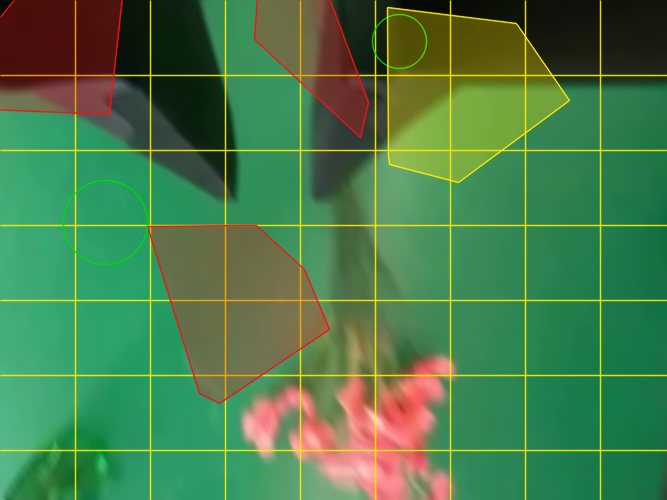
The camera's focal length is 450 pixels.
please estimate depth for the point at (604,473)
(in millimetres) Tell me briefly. 364 mm from the camera.
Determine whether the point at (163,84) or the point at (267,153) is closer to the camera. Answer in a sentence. That's the point at (163,84).
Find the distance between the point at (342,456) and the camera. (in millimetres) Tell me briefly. Roughly 353 mm from the viewpoint.
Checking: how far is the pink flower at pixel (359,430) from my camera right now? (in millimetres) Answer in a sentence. Its depth is about 352 mm.
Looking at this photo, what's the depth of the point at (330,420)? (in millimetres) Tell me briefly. Roughly 351 mm.
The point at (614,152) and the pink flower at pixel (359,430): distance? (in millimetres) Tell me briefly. Somewhere around 285 mm.
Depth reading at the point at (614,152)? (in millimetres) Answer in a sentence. The camera is 347 mm from the point at (614,152).
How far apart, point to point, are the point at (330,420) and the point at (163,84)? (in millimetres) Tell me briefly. Around 326 mm.
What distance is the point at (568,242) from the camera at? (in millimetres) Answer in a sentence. It's roughly 350 mm from the lens.
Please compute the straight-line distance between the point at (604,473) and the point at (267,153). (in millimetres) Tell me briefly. Approximately 362 mm.
